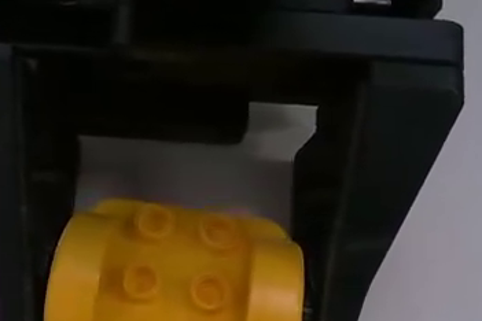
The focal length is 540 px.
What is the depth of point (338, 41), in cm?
10.3
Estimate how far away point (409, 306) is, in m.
0.149
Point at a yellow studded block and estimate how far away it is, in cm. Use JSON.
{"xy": [143, 270], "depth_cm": 11.3}
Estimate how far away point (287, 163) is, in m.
0.174
